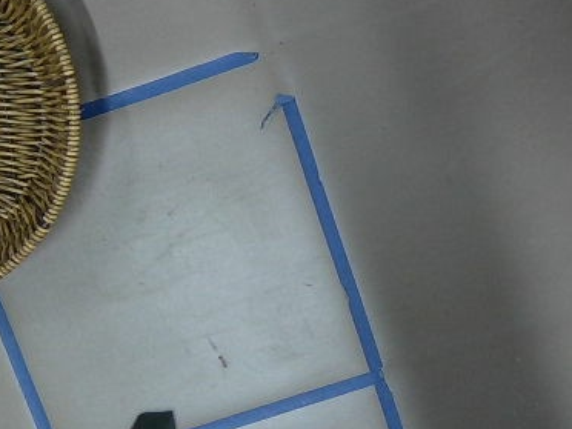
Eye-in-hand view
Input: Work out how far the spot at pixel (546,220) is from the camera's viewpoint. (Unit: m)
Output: 0.479 meters.
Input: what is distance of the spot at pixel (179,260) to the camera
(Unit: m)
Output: 0.499 meters.
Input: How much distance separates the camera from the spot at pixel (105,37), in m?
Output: 0.471 meters.
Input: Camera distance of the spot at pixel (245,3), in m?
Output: 0.461 meters.
